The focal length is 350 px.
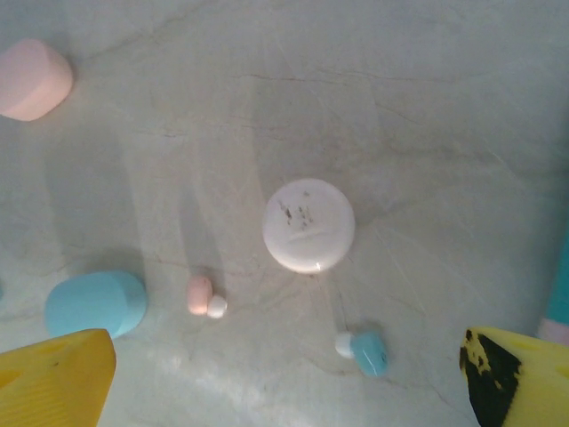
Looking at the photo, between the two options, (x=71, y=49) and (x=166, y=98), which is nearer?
(x=166, y=98)

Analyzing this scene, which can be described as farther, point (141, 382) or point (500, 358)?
point (141, 382)

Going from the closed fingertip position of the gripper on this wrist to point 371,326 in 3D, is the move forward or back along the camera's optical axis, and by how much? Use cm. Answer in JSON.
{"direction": "forward", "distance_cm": 9.2}

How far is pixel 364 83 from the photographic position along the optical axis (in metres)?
0.197

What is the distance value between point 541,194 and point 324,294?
0.119 m

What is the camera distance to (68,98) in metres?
0.249

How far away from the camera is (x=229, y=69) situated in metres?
0.218

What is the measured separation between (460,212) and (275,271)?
10.4 cm

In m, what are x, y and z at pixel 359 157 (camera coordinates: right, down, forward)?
(0.044, -0.032, 0.194)

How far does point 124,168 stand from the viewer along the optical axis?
0.761ft

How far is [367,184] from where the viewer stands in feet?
0.629

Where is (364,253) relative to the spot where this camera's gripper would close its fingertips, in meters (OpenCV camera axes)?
(0.044, -0.014, 0.096)

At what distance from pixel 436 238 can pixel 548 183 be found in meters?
0.059

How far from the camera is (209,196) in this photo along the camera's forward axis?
0.215 m

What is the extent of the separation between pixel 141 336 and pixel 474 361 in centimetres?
19.3

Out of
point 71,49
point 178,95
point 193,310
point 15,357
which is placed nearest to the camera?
point 15,357

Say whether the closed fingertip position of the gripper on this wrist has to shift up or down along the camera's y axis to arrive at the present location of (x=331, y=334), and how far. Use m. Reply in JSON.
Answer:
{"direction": "down", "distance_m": 0.030}

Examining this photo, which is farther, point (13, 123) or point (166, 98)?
point (13, 123)

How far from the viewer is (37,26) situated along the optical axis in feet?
0.858

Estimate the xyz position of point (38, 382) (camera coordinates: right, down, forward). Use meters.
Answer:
(-0.047, 0.033, 0.067)

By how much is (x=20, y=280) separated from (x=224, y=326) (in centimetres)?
15.9

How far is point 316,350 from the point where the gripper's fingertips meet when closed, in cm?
10.8

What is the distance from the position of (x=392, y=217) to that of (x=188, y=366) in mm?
148

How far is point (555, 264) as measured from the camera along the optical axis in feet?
0.546

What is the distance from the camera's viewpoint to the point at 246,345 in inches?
7.92

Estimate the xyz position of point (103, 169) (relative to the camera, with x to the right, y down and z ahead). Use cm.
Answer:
(-12.0, -3.1, 23.6)

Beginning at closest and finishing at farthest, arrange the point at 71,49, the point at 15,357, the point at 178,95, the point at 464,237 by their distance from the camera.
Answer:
the point at 15,357 → the point at 464,237 → the point at 178,95 → the point at 71,49
